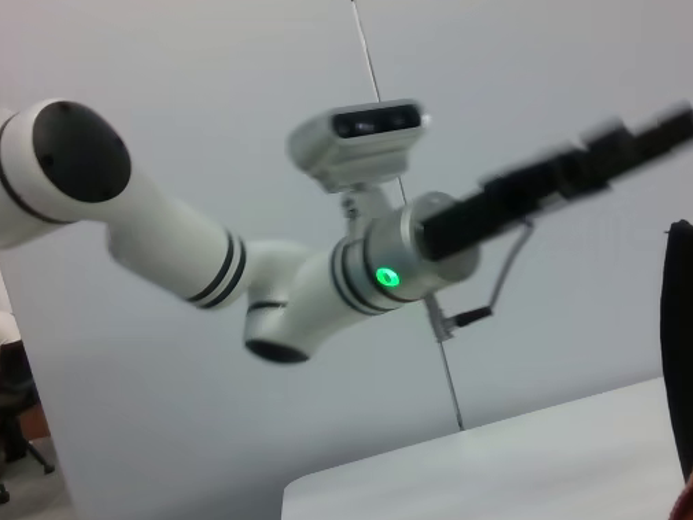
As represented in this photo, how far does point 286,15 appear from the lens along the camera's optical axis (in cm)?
81.6

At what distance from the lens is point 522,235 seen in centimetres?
84.1

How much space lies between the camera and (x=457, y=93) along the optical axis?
32.65 inches

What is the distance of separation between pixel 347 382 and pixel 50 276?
0.308 meters

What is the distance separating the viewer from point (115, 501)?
2.750 feet

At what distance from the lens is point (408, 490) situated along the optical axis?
707 mm

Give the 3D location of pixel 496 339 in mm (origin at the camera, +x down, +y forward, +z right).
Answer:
(82, 847, 154)

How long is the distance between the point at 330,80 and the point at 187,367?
0.317 m

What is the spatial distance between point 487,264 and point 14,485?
3.803 metres

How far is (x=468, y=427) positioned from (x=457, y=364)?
67 millimetres

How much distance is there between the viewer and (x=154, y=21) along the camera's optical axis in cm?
81.1

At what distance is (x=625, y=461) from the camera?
2.107ft

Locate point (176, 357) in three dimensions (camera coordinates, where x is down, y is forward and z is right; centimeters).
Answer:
(9.7, 83.3, -16.9)

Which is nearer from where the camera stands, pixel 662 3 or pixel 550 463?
pixel 550 463

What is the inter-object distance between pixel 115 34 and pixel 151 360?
1.031 feet

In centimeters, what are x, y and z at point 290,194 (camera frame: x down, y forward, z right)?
(-6.5, 83.0, -5.6)

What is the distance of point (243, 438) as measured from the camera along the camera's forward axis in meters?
0.841

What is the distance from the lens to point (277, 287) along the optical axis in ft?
1.919

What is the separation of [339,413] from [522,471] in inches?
8.79
